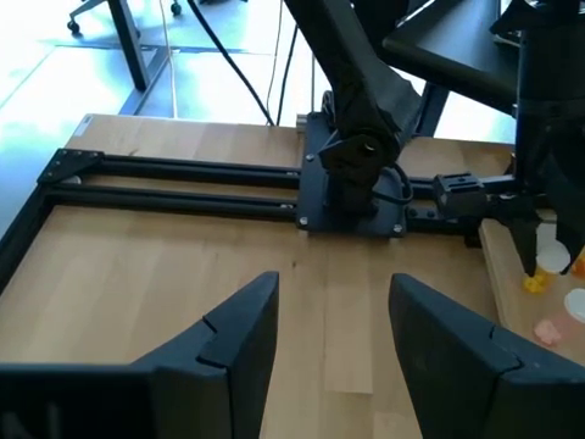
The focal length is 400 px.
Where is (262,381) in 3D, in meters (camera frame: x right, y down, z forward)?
(-0.006, 0.033, 0.081)

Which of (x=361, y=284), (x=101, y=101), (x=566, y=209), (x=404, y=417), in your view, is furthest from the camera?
(x=101, y=101)

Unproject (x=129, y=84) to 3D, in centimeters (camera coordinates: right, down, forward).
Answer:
(-85.8, -71.1, 209.5)

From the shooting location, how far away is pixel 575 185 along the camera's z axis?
260mm

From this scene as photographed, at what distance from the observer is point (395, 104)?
1.231ft

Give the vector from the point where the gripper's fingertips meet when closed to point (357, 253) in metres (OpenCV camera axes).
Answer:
(0.062, 0.018, 0.338)

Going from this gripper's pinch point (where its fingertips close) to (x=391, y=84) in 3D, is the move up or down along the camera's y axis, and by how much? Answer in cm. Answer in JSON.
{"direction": "up", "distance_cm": 15.0}

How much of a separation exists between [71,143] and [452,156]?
525 millimetres

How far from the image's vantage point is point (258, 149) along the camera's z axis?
1.797 feet

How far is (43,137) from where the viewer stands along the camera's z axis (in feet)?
5.997

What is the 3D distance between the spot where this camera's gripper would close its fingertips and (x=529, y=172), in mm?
283

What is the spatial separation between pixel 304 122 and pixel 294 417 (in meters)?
0.387

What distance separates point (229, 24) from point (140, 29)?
54.8 cm

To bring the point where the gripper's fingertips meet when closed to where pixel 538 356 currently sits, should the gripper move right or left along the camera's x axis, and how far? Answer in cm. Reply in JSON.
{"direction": "right", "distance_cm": 2.7}

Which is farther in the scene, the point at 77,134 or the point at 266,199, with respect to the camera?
the point at 77,134

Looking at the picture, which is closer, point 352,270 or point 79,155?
point 352,270

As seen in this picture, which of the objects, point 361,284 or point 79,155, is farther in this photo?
point 79,155

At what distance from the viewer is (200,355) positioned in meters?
0.061

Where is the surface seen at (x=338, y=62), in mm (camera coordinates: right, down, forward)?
(41, -139, 350)

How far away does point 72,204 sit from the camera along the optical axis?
0.478 meters

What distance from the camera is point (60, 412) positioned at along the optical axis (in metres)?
0.035

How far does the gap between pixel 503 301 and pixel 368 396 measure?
154 millimetres

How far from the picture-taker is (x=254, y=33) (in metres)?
2.472

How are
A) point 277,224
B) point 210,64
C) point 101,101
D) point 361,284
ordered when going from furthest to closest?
point 210,64, point 101,101, point 277,224, point 361,284

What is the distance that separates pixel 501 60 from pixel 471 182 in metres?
0.372

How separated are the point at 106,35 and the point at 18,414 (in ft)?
9.420

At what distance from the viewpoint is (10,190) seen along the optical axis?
160.5 centimetres
